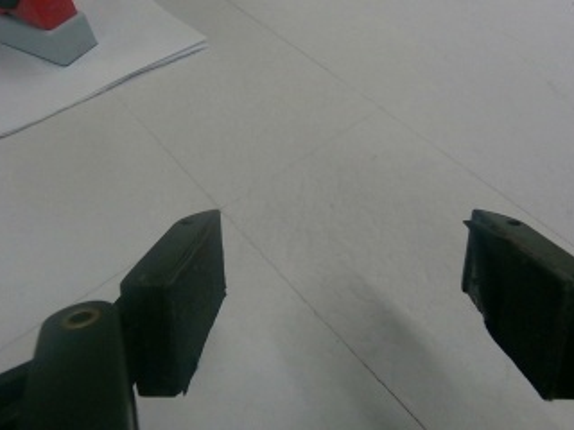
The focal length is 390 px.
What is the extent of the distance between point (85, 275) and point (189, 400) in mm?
57

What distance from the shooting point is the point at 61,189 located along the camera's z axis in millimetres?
156

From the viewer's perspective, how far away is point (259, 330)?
0.412 ft

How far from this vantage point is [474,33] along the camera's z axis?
22.4 centimetres

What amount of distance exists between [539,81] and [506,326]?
0.586ft

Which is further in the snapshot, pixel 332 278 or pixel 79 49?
pixel 79 49

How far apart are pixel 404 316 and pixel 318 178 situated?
6.5cm

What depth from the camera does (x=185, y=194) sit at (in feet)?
0.510

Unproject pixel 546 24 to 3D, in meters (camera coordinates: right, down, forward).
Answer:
(0.162, -0.119, 0.232)

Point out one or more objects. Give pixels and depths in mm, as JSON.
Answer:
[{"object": "paper", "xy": [29, 88], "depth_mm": 187}]

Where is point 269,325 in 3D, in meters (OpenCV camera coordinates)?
(-0.005, 0.036, 0.127)

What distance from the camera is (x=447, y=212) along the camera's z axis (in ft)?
0.500

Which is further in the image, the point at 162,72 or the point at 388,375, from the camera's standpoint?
the point at 162,72

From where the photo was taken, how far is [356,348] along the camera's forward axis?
12.2cm

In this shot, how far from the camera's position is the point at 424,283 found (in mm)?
135

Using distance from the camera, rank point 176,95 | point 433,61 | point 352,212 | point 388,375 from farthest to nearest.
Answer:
point 433,61 → point 176,95 → point 352,212 → point 388,375

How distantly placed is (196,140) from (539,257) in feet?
0.457

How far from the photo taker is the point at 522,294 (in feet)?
0.241
